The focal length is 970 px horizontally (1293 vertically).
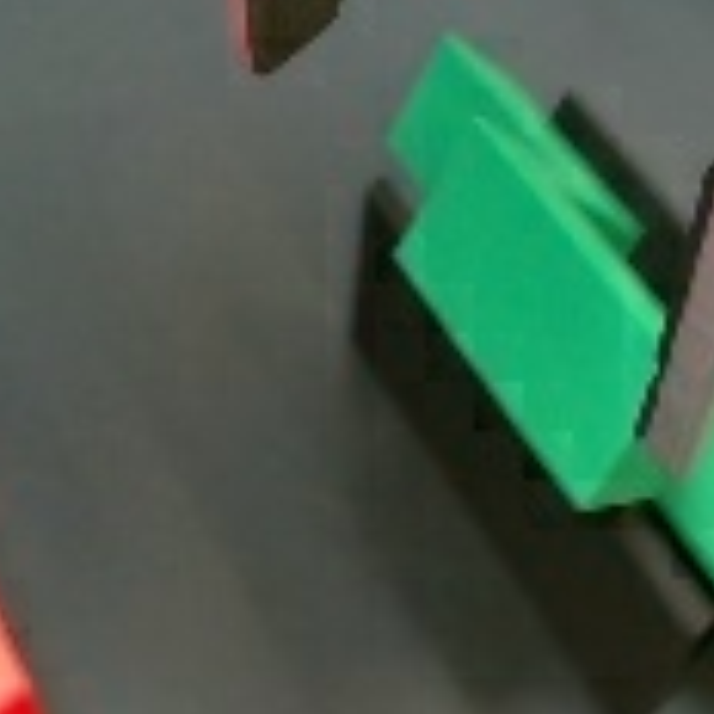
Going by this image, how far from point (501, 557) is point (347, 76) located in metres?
0.151

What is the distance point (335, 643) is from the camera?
0.250 metres

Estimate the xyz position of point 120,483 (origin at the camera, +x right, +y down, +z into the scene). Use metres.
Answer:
(-0.064, 0.026, 0.265)

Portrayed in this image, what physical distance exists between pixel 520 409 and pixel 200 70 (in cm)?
18.8

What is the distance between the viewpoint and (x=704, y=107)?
0.364m

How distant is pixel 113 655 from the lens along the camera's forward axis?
9.54 inches

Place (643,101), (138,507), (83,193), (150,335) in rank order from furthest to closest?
1. (643,101)
2. (83,193)
3. (150,335)
4. (138,507)

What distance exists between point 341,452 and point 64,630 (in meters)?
0.082

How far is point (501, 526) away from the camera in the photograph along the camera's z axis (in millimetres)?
260

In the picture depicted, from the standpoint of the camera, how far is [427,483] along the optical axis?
0.275m

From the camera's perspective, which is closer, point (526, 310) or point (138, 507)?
point (526, 310)

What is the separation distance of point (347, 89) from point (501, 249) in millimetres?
157

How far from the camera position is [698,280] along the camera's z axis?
0.368 feet

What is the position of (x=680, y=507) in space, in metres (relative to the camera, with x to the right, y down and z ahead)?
(0.080, 0.028, 0.234)

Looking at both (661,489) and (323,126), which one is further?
(323,126)

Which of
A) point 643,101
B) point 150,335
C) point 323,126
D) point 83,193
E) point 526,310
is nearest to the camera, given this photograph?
point 526,310

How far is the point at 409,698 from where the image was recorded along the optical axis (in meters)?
0.245

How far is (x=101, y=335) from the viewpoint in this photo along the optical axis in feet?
0.941

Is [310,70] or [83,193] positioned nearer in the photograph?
[83,193]

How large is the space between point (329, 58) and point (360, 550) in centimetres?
15.2

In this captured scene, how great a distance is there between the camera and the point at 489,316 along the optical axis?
205mm

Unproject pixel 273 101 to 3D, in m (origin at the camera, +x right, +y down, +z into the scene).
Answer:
(-0.029, -0.067, 0.341)

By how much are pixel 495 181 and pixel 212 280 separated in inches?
4.80
